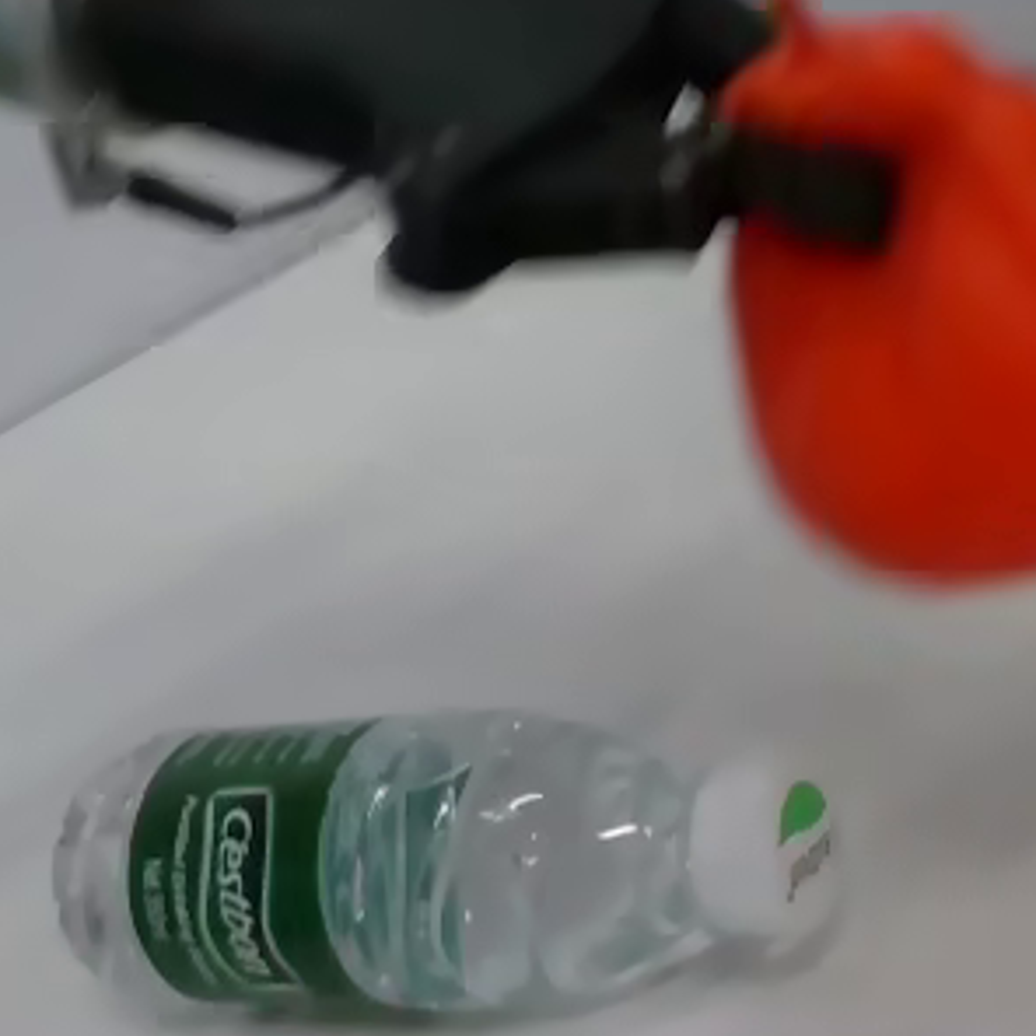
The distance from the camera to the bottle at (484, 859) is 41.4 cm.
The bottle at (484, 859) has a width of 5.8 cm.
